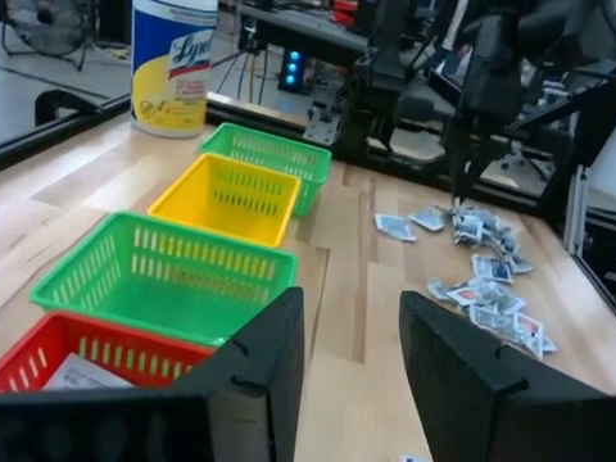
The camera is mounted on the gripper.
Input: How far from the camera would you say the point at (291,386) is?
Output: 7.9 centimeters
Input: Tell me how far into the scene the point at (277,96) sits, measured from the camera.
Output: 364.1 centimeters
Input: Camera-wise, the point at (344,340) or the point at (492,123), which is closer?
Output: The point at (344,340)
